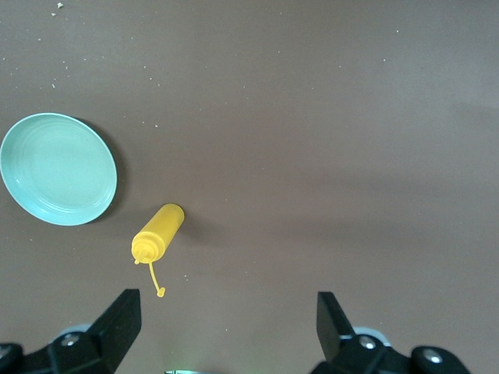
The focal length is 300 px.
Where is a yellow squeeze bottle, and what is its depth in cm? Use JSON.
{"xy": [151, 241], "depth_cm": 41.4}
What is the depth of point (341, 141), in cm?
52.4
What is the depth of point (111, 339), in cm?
11.9
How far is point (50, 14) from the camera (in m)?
0.470
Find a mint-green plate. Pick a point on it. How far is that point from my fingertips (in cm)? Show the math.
Where the fingertips would meet: at (231, 298), depth ≈ 16.4 cm
Mint-green plate: at (58, 167), depth ≈ 53.4 cm
Ahead = object depth - fingertip depth = 53.4 - 16.4 = 37.0 cm
Right of the fingertips ≈ -33.4 cm
Down from the fingertips ≈ -9.6 cm
Straight-line distance = sqrt(ahead^2 + right^2 + down^2) = sqrt(37.0^2 + (-33.4)^2 + (-9.6)^2) = 50.8 cm
